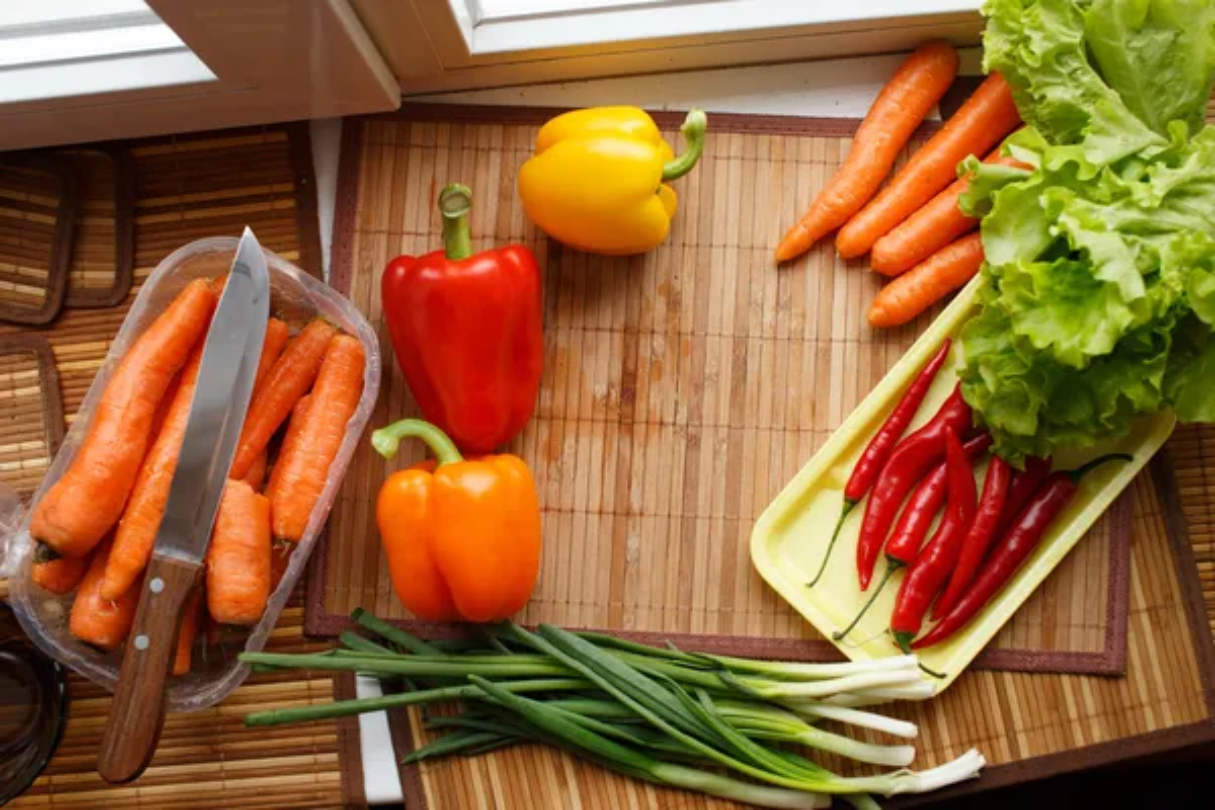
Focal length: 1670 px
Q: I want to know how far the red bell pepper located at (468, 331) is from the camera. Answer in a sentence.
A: Judging by eye, the red bell pepper located at (468, 331) is 89.0 cm from the camera.
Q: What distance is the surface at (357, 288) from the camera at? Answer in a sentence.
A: The distance from the camera to the surface at (357, 288) is 95.0 cm.
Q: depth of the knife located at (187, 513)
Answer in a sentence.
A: In this image, the depth of the knife located at (187, 513) is roughly 87.1 cm.
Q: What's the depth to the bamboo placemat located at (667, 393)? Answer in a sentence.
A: In this image, the depth of the bamboo placemat located at (667, 393) is roughly 94.6 cm.
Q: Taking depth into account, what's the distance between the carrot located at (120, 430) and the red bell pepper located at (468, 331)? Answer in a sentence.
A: The red bell pepper located at (468, 331) lies at a distance from the carrot located at (120, 430) of about 19.3 cm.
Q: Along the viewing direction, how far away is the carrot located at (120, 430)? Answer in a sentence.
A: The carrot located at (120, 430) appears at a camera distance of 89.1 cm.
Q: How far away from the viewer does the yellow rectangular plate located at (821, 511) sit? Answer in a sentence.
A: The yellow rectangular plate located at (821, 511) lies at roughly 94.1 cm from the camera.
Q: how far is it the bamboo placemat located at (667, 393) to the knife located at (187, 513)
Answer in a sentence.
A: From the bamboo placemat located at (667, 393) to the knife located at (187, 513) it is 27.1 cm.
